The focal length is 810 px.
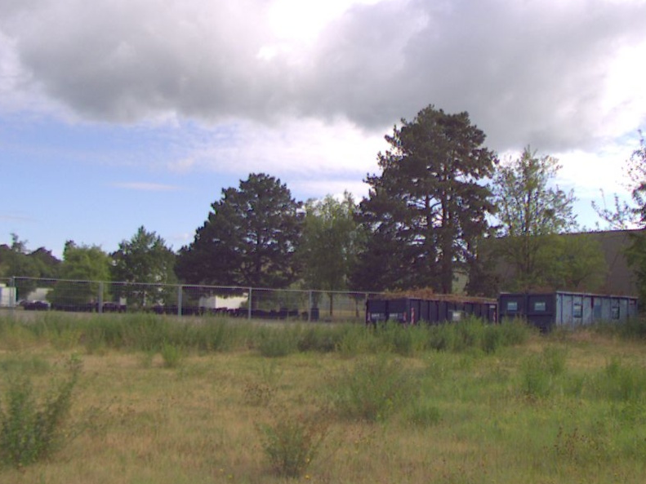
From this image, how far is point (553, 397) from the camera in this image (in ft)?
38.3

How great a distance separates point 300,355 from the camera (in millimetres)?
17545

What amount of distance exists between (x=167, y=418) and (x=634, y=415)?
562 centimetres

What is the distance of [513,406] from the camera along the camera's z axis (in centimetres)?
1070

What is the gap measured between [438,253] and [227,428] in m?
58.2

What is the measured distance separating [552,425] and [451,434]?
1.20 meters

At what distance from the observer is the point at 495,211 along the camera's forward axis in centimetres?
7307

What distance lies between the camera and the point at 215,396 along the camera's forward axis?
11395mm

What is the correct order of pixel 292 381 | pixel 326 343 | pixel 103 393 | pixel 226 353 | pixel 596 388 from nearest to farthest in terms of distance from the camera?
pixel 103 393
pixel 596 388
pixel 292 381
pixel 226 353
pixel 326 343

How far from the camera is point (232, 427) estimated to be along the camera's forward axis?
8923 mm

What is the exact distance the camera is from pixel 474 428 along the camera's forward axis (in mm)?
8927

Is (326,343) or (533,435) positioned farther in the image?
(326,343)

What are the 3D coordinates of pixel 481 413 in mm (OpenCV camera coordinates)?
(1981, 2059, 10048)

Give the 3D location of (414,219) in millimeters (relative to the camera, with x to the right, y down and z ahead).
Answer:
(7552, -1735, 67875)

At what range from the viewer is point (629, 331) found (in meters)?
28.6

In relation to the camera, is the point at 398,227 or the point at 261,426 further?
the point at 398,227

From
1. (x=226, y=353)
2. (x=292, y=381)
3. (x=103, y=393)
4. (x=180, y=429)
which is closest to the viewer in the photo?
(x=180, y=429)

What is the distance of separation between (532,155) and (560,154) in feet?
9.47

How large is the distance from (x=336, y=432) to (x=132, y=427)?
7.62 feet

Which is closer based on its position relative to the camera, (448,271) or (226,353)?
(226,353)

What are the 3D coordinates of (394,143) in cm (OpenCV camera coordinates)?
(642, -855, 7458)

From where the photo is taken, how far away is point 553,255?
218 ft

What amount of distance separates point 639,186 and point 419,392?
1002 inches
